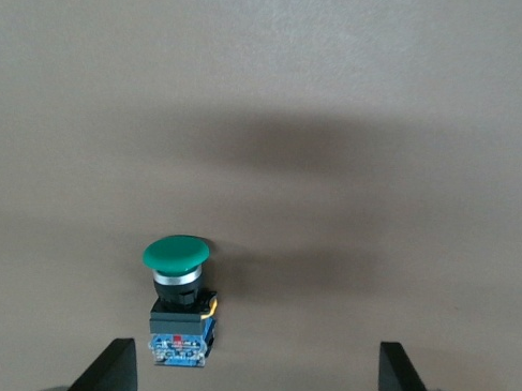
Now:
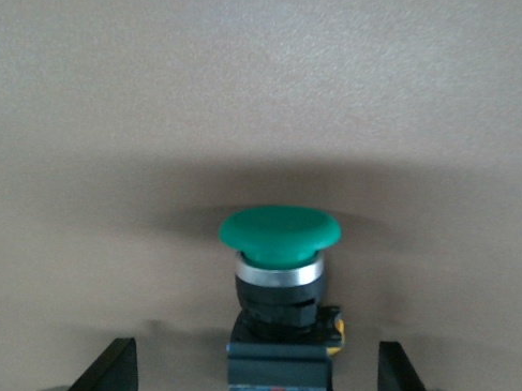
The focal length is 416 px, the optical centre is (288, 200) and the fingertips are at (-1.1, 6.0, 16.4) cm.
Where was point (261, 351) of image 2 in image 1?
[166, 316]
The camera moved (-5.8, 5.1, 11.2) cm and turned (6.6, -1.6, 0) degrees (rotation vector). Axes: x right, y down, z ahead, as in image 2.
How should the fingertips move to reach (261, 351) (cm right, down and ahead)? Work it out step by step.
Same point in image 1: (166, 316)
Lens distortion: small
Corrected for the turn = (166, 316) rotated by (-6.6, 1.6, 0) degrees = (174, 368)
Disparity in x = 174 - 261 = -87 px
Pixels from centre = 174 - 288 = -114 px
Depth = (focal length * move right - pixels from centre * move ahead) / disparity = (416 * (-5.8) - (-114) * 11.2) / (-87) = (-2412.8 - (-1276.8)) / (-87) = -1136 / (-87) = 13.1 cm
Right of the camera = (x - centre x) * depth / focal length = (261 - 288) * 13.1 / 416 = -0.9 cm
Down from the camera = (y - centre y) * depth / focal length = (351 - 200) * 13.1 / 416 = 4.8 cm
From the fingertips = (right, down, depth) - fingertips = (-0.9, 4.8, 13.1) - (-1.1, 6.0, 16.4) = (0.2, -1.2, -3.3) cm
Would closing now pinch that exact spot? maybe
